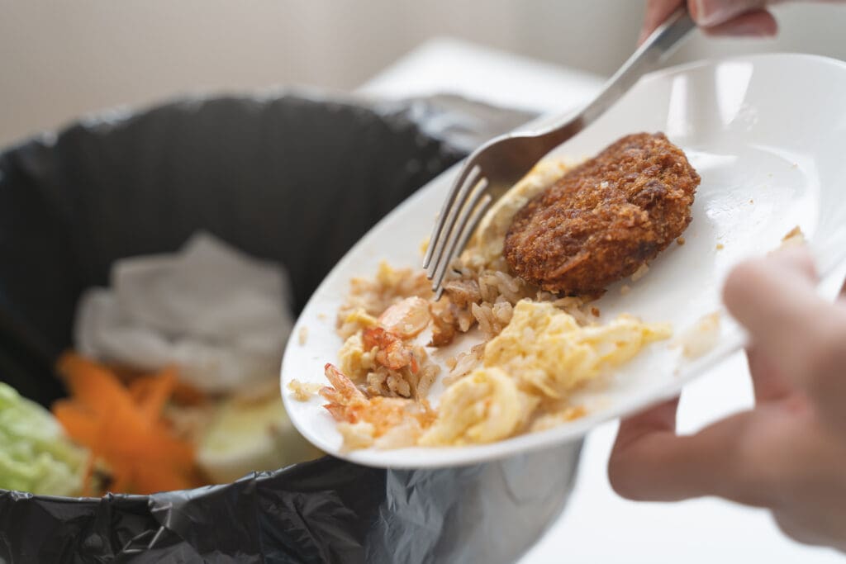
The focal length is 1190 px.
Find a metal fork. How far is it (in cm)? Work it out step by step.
Position in the image: (529, 150)
Opposite edges: (423, 259), (690, 16)
Span in pixels = sqrt((690 - 423)**2 + (259 - 16)**2) = 361 px
True span ~ 14.2 cm
Depth = focal length * true span / span in pixels = 1190 * 14.2 / 361 = 46.8 cm
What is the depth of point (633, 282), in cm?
41.6
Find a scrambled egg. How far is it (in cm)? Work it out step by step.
Position in the image: (533, 371)
Opposite edges: (420, 442), (667, 324)
Span in pixels = sqrt((667 - 420)**2 + (442 - 324)**2) = 274 px
True span ~ 8.9 cm
Depth = focal length * true span / span in pixels = 1190 * 8.9 / 274 = 38.7 cm
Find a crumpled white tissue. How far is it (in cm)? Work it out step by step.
Position in the image: (190, 315)
Opposite edges: (77, 314), (292, 319)
Span in pixels = sqrt((292 - 77)**2 + (319 - 314)**2) = 215 px
True span ~ 13.6 cm
Depth = focal length * true span / span in pixels = 1190 * 13.6 / 215 = 75.3 cm
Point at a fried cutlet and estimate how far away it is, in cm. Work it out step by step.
Position in the image: (603, 217)
Opposite edges: (515, 273), (688, 163)
Span in pixels = sqrt((688 - 515)**2 + (273 - 163)**2) = 205 px
True span ~ 7.2 cm
Depth = focal length * true span / span in pixels = 1190 * 7.2 / 205 = 41.8 cm
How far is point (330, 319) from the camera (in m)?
0.480
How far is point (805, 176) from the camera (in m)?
0.405
